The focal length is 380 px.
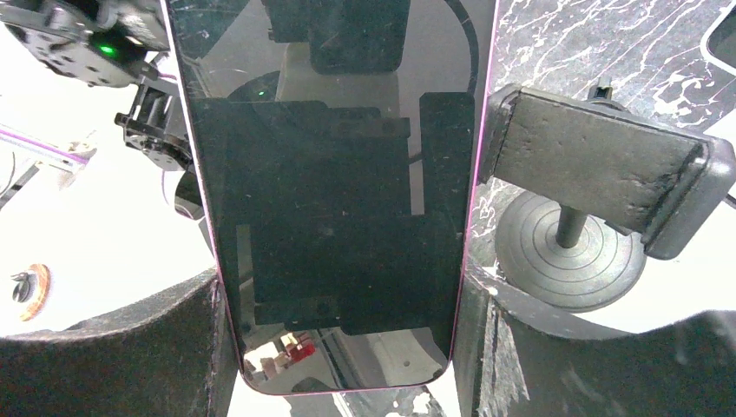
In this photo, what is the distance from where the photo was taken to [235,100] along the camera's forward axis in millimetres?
83

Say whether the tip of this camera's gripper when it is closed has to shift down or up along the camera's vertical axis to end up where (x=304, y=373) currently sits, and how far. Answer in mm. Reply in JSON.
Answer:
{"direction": "down", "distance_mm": 34}

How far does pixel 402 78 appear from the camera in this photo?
85 millimetres

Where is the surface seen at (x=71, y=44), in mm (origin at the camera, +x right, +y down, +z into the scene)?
(-183, -103, 230)

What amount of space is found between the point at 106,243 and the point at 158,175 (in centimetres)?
13.1

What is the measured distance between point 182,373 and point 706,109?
0.410 meters

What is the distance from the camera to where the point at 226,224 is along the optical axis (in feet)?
0.314

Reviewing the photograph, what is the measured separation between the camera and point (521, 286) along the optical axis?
311 millimetres

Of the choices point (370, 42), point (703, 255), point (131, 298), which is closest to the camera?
point (370, 42)

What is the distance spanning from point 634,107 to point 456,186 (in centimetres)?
32.9

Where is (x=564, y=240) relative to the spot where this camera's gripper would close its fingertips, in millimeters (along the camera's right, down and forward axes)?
(162, 4, 145)

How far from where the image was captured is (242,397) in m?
0.394

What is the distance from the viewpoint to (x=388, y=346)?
0.384ft

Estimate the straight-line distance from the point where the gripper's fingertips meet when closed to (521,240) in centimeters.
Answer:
22.1

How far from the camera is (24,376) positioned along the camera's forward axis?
4.9cm

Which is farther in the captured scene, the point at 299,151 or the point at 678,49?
the point at 678,49

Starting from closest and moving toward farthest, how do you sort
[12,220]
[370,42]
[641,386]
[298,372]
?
[641,386] → [370,42] → [298,372] → [12,220]

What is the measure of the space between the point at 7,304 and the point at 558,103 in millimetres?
852

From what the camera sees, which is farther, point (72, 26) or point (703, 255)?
point (703, 255)

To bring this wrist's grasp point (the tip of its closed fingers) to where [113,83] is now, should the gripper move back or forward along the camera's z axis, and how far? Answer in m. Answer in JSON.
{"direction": "forward", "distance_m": 0.119}

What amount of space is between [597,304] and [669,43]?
247mm

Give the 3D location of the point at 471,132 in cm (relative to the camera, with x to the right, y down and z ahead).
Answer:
(2.5, -1.9, 9.1)

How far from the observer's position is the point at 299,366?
118 millimetres

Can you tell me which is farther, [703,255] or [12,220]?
[12,220]

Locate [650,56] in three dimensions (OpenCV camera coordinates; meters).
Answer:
(0.257, -0.143, 0.339)

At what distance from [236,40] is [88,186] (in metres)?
0.718

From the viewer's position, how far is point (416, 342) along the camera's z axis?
11.7 centimetres
